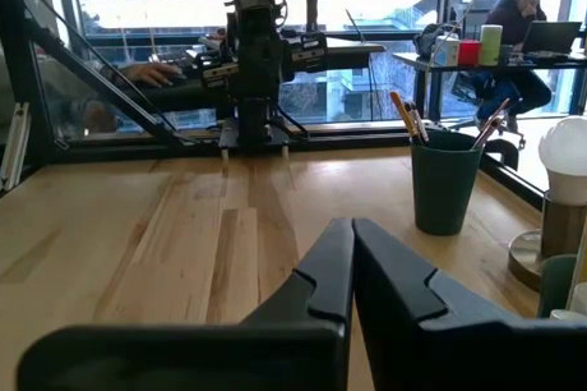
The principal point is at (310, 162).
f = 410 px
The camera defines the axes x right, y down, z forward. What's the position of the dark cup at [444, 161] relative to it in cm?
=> 13.3, 0.1, 43.6
